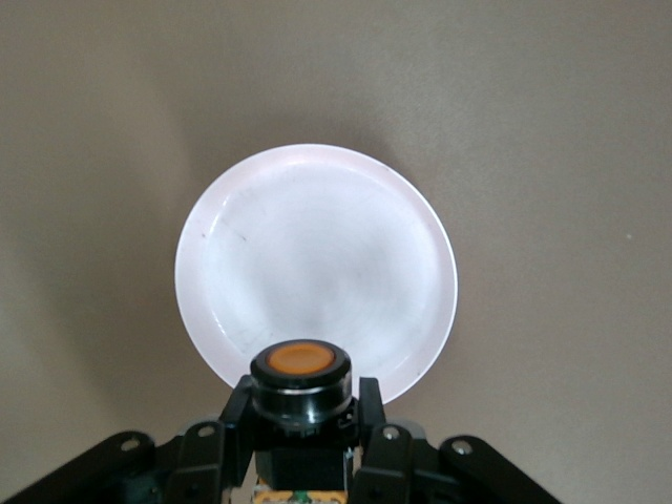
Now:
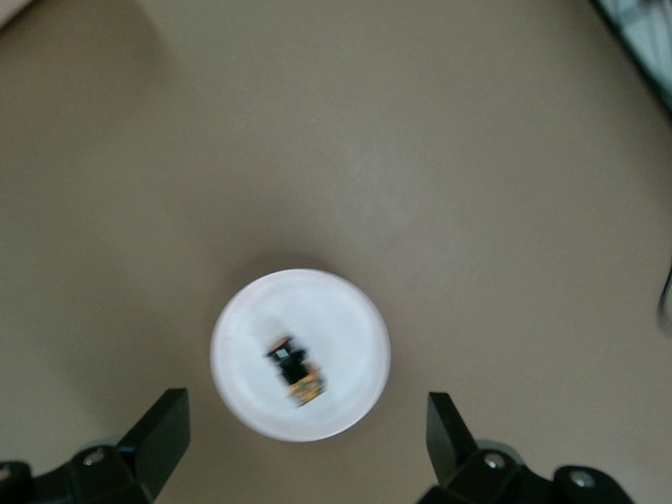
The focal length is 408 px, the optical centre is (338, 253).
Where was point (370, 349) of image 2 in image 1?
[425, 307]
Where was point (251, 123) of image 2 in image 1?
out of view
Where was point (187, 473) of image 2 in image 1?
[117, 409]
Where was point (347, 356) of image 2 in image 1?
[384, 309]
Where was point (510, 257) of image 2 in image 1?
out of view
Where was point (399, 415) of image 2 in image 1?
[439, 411]
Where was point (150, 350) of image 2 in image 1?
[87, 225]
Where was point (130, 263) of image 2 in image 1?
[72, 77]
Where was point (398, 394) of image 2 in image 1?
[446, 382]
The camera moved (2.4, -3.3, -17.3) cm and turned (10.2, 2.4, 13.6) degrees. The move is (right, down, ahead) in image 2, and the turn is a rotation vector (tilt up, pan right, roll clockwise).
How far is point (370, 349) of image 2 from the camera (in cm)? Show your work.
In image 1: (425, 307)
Lens distortion: small
Without the rotation = (425, 307) rotated by (-10.2, -2.4, -13.6) degrees = (429, 361)
Shift in x = 429 − 370 = 59 px
Pixels from centre = 429 − 338 = 91 px
Depth = (focal length × move right − pixels from centre × move ahead) / shift = (408 × 2.4 − 91 × (-17.3)) / 59 = (979.2 − (-1574.3)) / 59 = 2553.5 / 59 = 43.3 cm
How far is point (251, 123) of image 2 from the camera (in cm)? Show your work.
In image 1: out of view, so can't triangulate
Estimated depth ≈ 43.2 cm
